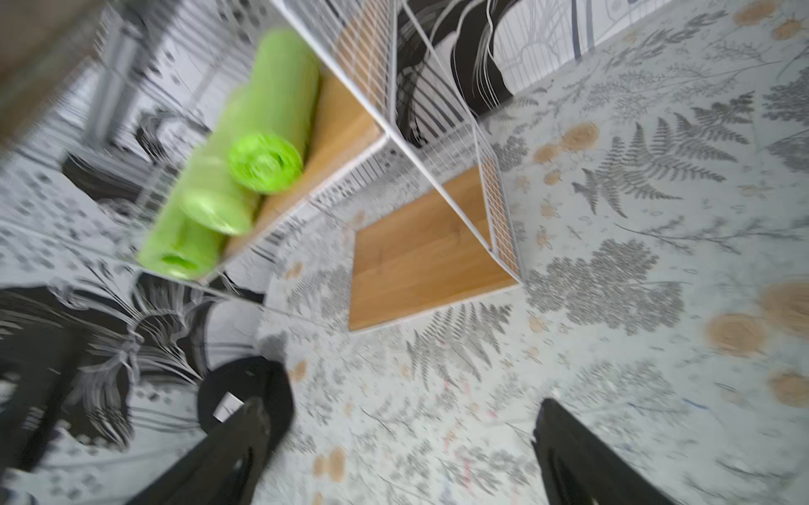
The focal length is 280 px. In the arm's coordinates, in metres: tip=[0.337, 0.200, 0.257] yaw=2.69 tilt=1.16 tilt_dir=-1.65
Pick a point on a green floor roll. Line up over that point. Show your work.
Green floor roll: pixel (274, 118)
Where the gripper would land: (572, 433)
Offset right in the image ≈ -0.079 m
Offset up in the image ≈ 0.170 m
Image right, in the arm's axes = (cos(yaw), sin(yaw)) = (cos(2.69), sin(2.69)) = (-0.900, 0.436)
Image up, in the arm's axes = (-sin(yaw), cos(yaw)) = (-0.436, -0.900)
Move = offset right · image right + offset up · image up = -0.079 · (-0.900, 0.436) + 0.170 · (-0.436, -0.900) = (-0.003, -0.187) m
Goal = tip + move = (0.337, 0.200) + (-0.003, -0.187) = (0.334, 0.013) m
Distance to move = √((-0.003)² + (-0.187)²) = 0.187 m
Lined up already (within 0.02 m)? 0.187 ≥ 0.02, so no
